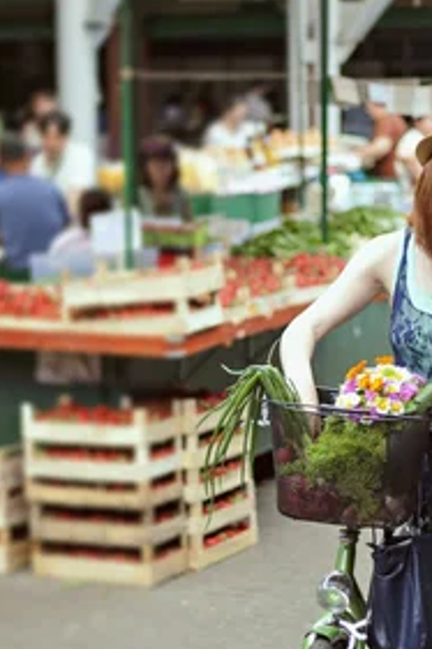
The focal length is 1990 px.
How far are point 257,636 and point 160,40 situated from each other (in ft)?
78.4

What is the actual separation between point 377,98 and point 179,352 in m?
4.03

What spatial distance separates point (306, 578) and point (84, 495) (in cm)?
90

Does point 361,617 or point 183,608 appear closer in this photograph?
point 361,617

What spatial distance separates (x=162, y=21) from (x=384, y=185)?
16122 mm

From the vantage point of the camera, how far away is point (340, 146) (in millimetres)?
15334

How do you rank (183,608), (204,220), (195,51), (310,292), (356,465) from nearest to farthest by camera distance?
(356,465)
(183,608)
(310,292)
(204,220)
(195,51)

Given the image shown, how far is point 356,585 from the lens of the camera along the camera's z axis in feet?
15.1

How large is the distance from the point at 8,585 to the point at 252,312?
1694mm

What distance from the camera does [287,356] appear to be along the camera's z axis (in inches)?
179

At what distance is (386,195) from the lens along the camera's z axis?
44.6 ft

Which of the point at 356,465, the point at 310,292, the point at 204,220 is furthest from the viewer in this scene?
the point at 204,220

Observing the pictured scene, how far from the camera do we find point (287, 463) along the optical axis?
4.29m

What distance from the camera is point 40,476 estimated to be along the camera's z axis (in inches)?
305

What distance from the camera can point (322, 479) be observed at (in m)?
4.22

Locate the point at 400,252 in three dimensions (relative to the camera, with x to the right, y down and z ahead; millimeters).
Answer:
(428, -166, 4607)

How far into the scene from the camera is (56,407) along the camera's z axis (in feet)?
26.6

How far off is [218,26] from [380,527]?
82.1 feet

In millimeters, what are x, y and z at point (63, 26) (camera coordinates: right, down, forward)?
(-1555, -3042, 20373)

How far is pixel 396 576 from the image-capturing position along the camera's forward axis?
4.39m

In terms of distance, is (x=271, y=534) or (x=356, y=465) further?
(x=271, y=534)

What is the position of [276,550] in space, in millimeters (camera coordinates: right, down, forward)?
(243, 914, 8068)

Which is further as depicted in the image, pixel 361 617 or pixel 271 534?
pixel 271 534
